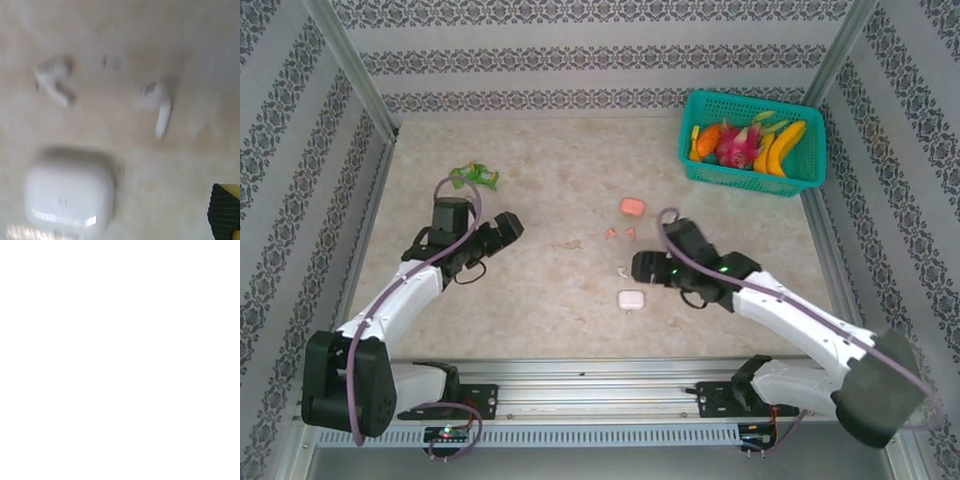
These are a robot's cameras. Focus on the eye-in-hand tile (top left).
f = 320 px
For a two-finger grasp, how wide is the white case at [69, 194]? Tell me briefly.
It's about 5.8 cm across.
